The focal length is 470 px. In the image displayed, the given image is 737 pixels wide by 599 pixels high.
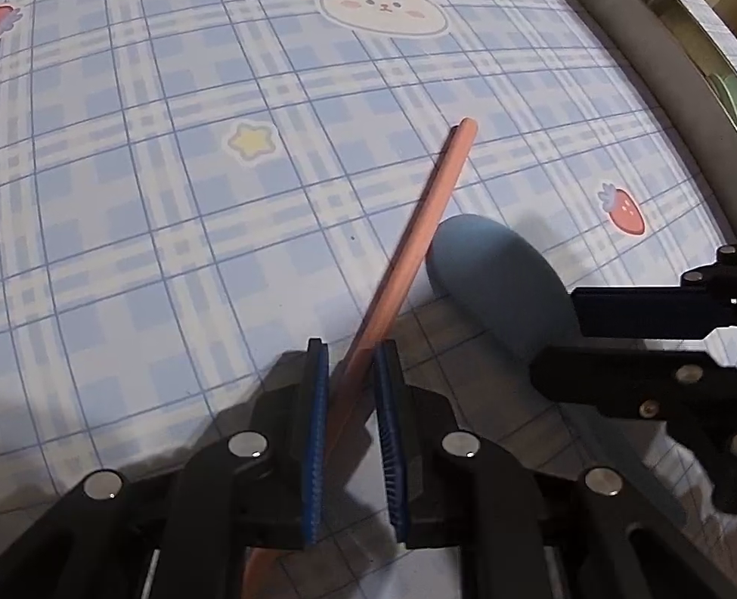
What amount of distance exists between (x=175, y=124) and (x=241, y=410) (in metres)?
0.097

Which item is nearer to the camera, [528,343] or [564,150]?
[528,343]

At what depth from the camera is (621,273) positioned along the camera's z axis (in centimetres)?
17.9

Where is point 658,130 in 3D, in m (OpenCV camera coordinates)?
(0.177, -0.095, 0.228)

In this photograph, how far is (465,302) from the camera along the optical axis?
14.8 cm

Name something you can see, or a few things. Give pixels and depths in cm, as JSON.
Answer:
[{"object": "long pink chopstick", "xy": [410, 251], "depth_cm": 14.8}, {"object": "blue checked bench", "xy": [85, 153], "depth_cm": 12.8}]

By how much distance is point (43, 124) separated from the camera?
0.413ft

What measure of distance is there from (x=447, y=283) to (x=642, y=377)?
6.8 centimetres

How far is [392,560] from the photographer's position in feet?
0.393

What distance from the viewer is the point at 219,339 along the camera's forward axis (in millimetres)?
126

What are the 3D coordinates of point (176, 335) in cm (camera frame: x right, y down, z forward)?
(-5.3, 1.1, 12.2)

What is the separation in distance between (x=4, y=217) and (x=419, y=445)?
0.138m

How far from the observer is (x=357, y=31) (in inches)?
7.05

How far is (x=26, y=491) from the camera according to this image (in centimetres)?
9.5

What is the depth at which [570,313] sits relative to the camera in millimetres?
150

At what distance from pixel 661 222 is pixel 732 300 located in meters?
0.096

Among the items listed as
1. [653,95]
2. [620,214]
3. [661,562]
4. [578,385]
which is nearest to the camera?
[661,562]

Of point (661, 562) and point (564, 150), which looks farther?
point (564, 150)
